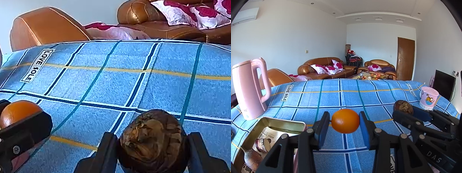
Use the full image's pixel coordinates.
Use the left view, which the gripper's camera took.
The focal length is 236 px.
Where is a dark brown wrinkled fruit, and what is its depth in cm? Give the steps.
Location: (154, 151)
Opposite edges: (121, 166), (185, 134)
Size in pixels = √((185 − 121)² + (166 − 134)²) = 72 px
Actual size ≈ 3.5 cm
Distance from the camera = focal length × actual size / size in pixels = 236 × 3.5 / 72 = 11.5 cm
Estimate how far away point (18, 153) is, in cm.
11.5
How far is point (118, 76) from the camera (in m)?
0.374
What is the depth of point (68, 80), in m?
0.391
